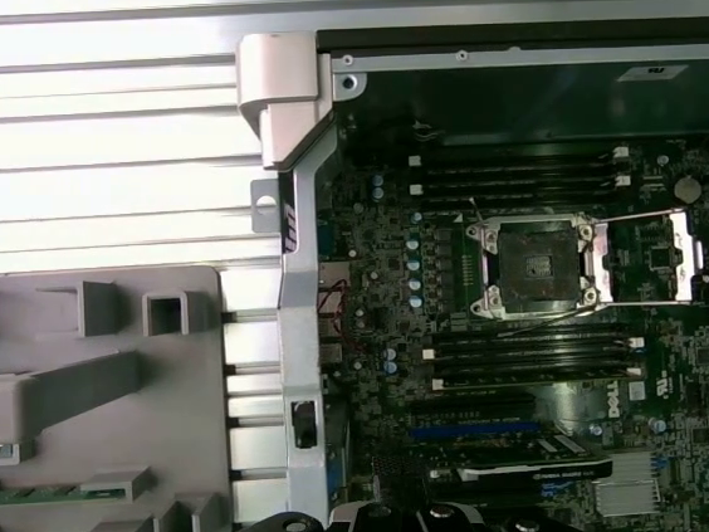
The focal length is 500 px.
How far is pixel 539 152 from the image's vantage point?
1.191ft

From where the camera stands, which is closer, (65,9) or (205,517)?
(205,517)

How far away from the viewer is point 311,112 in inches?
8.56

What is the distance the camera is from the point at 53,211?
387mm

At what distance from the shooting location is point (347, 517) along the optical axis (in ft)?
0.354

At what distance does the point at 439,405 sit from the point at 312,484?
168mm

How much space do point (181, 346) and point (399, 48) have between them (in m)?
0.266

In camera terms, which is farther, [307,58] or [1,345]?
[1,345]

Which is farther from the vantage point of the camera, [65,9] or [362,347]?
[65,9]

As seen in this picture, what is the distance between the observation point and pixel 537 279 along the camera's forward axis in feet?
1.171

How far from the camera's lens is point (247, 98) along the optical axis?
0.220 meters

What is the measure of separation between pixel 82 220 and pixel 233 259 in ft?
0.393

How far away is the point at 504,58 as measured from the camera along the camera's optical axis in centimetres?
21.6

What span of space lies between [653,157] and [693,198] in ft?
0.134

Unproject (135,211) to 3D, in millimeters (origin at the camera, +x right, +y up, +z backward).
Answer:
(-168, 41, -386)

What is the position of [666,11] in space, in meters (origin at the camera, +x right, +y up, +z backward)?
(0.247, 0.201, -0.389)

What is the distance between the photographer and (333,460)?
24.3 cm

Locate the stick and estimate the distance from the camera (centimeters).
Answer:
(47, 492), 35.4 centimeters

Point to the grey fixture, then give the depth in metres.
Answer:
[109, 439], 0.370 metres
